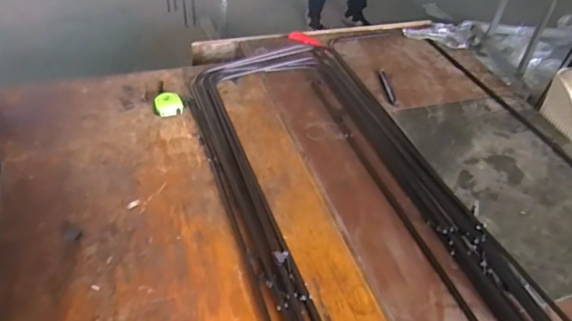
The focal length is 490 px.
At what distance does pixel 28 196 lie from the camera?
36.79 inches

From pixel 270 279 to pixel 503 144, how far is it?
70.3cm

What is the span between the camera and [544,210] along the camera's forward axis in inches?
40.80

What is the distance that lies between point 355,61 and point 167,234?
79.5 cm

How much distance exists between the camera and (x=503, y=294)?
852 millimetres

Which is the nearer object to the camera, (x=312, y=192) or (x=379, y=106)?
(x=312, y=192)

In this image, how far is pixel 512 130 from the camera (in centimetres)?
124.4

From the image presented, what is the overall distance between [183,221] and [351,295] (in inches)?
13.19

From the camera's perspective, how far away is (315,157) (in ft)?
3.544

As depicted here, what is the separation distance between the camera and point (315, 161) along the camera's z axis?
3.507 ft

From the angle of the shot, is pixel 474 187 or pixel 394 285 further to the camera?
pixel 474 187

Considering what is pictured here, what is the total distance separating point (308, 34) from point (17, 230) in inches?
38.11

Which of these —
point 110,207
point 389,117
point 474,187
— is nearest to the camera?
point 110,207

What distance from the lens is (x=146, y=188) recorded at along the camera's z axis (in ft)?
3.192

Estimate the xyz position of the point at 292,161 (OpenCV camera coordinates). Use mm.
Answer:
(15, 2, 1063)

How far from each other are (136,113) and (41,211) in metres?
0.324

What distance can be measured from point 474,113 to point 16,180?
3.535 ft

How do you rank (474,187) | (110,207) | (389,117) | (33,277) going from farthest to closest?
(389,117), (474,187), (110,207), (33,277)

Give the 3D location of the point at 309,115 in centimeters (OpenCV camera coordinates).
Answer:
(5.7, -11.0, 120.0)

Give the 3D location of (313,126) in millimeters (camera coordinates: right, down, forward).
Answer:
(64, -81, 1165)

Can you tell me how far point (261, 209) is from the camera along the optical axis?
949 millimetres

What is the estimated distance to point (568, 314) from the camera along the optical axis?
0.836 meters

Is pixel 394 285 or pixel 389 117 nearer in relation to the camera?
pixel 394 285
